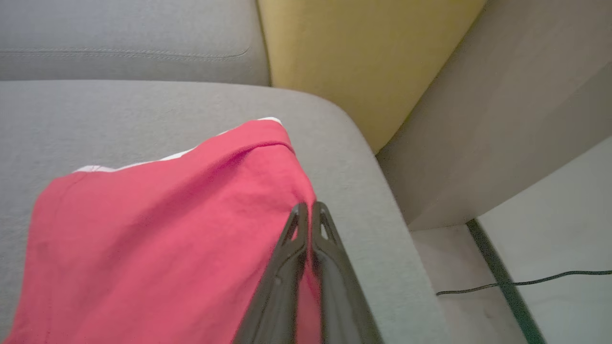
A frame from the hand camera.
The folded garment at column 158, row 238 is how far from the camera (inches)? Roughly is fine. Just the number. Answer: 6
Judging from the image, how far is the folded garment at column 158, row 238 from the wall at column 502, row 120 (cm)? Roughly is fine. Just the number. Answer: 46
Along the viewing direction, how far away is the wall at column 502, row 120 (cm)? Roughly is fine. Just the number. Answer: 35
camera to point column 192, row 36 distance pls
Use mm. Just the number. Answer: 401
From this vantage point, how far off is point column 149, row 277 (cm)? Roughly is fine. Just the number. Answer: 14
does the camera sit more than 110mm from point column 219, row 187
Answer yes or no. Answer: yes
